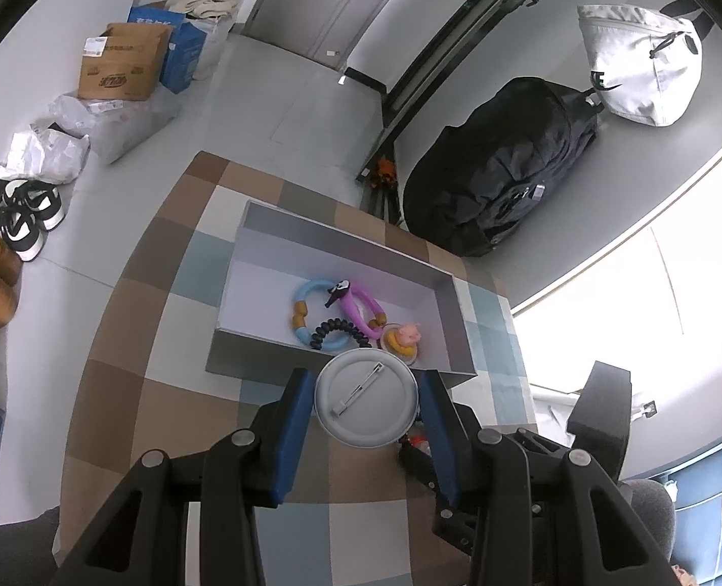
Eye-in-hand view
Operator: Where in the image do you see a grey box, and how far from the camera (in mm)?
Robot: x=343, y=237, 223 millimeters
Operator: Let me know the depth of the round silver pin badge. [mm]
Robot: Looks like 116 millimeters.
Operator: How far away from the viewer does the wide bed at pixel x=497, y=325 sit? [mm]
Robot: I'd need a view that shows the wide bed, and this one doesn't.
Operator: If I drew a straight line from pixel x=376, y=268 to the black bag at pixel x=507, y=170, how long would it be? [mm]
Robot: Roughly 362 millimeters in a straight line.
